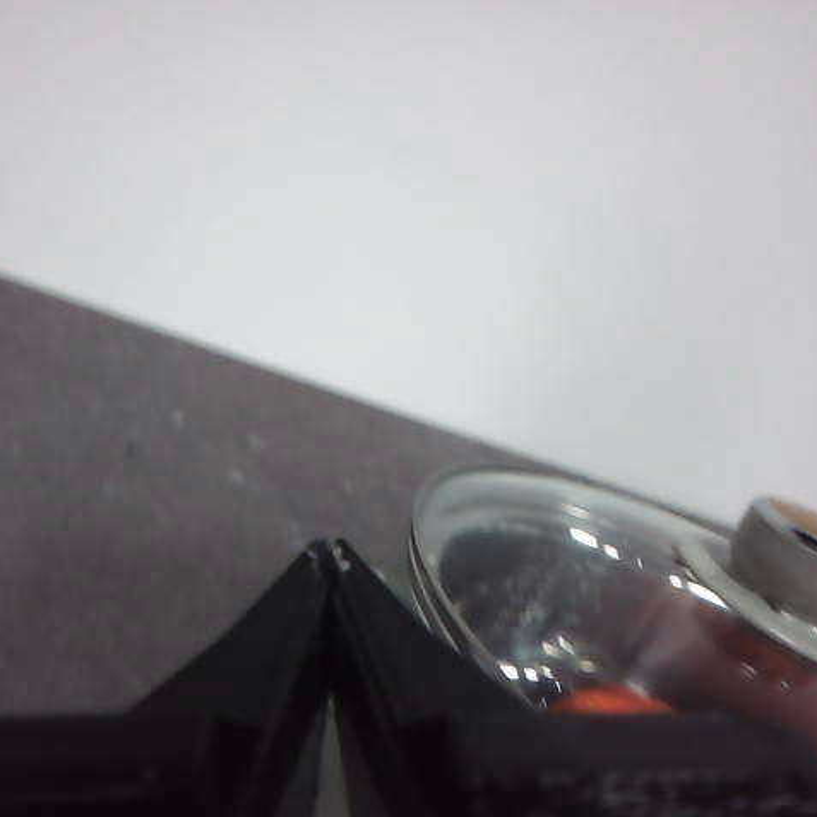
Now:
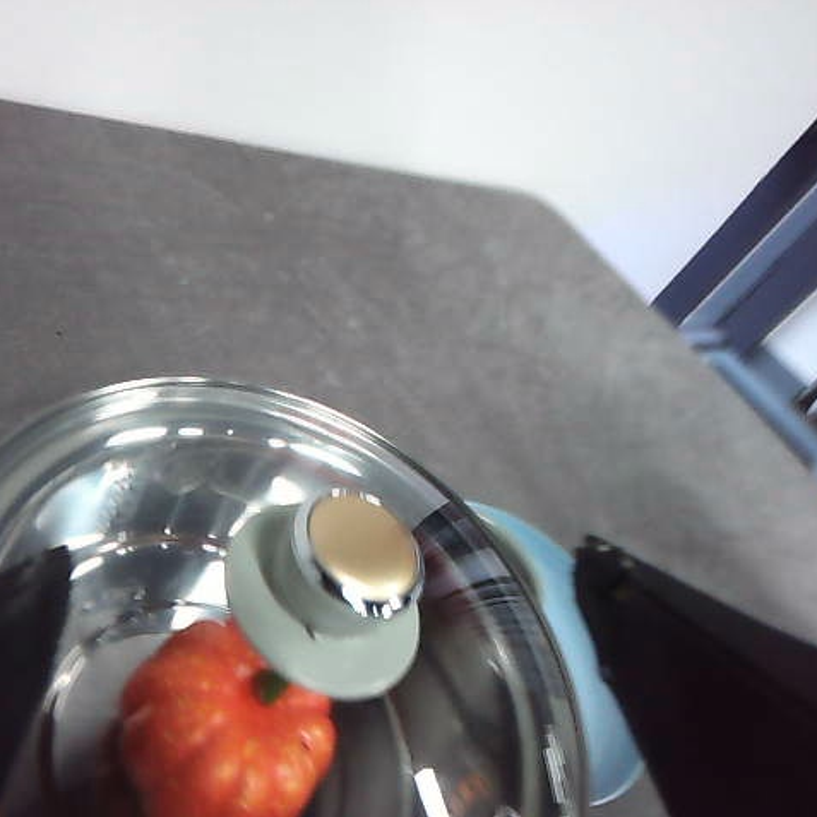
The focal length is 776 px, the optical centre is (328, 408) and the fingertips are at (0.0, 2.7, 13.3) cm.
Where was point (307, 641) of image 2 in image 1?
[773, 612]
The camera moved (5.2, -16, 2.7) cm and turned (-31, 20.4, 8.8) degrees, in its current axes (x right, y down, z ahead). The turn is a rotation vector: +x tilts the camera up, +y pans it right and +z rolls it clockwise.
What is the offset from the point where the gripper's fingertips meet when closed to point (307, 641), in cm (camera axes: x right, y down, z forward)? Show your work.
Same point in image 1: (773, 612)
Lens distortion: small
Without the rotation = (773, 612) rotated by (31, -20.4, -8.8) degrees = (451, 135)
Parallax in y = 135 - 641 = -506 px
Pixels from centre = 135 - 408 = -273 px
Depth = (focal length * move down - pixels from centre * move ahead) / parallax = (776 * (-16) - (-273) * 2.7) / (-506) = (-12416 - (-737.1)) / (-506) = -11678.9 / (-506) = 23.1 cm
Right of the camera = (x - centre x) * depth / focal length = (307 - 328) * 23.1 / 776 = -0.6 cm
Down from the camera = (y - centre y) * depth / focal length = (641 - 408) * 23.1 / 776 = 6.9 cm
Offset = (right, down, depth) - fingertips = (-0.6, 6.9, 23.1) - (0.0, 2.7, 13.3) = (-0.6, 4.2, 9.8) cm
Between the fingers? no
